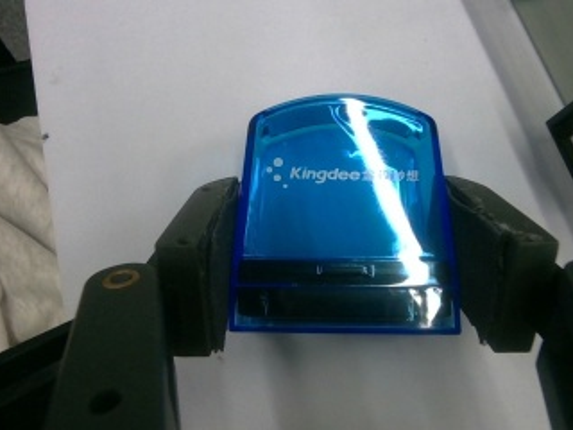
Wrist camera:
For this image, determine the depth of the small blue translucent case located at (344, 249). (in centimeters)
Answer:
roughly 8.2 cm
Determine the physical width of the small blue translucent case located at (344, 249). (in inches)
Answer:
roughly 1.8 in
